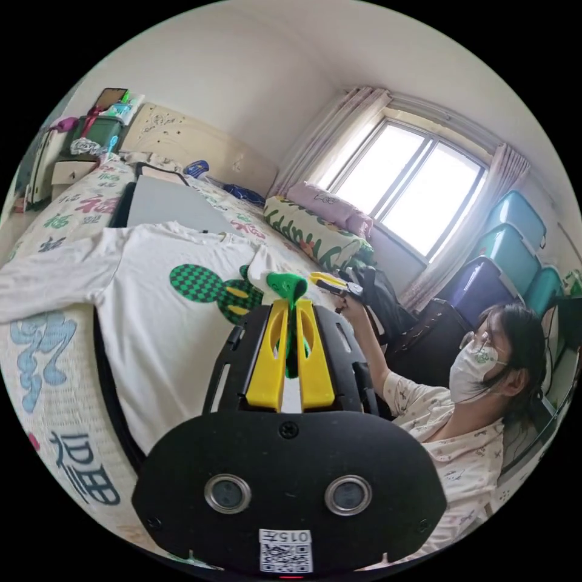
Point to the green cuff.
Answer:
(284,284)

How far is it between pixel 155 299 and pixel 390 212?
2.47 m

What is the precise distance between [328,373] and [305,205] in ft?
5.67

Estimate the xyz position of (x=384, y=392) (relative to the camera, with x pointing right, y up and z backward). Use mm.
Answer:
(343, -361, -532)

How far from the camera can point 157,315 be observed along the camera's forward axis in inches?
9.75

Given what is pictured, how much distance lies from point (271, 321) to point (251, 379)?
0.132ft

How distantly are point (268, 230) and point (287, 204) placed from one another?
464 mm

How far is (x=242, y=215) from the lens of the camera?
1.25 metres

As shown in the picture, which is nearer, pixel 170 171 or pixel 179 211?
pixel 179 211

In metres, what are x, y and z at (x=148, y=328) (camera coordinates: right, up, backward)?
(-0.242, -0.052, -0.217)

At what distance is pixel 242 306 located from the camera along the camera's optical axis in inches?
16.18

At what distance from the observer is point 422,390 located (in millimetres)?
432

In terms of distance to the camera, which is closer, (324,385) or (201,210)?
(324,385)

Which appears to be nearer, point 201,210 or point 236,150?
point 201,210

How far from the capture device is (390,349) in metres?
1.00

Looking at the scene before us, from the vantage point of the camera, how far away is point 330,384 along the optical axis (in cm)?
6.7

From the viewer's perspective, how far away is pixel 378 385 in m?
0.56

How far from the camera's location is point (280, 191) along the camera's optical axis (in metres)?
2.29
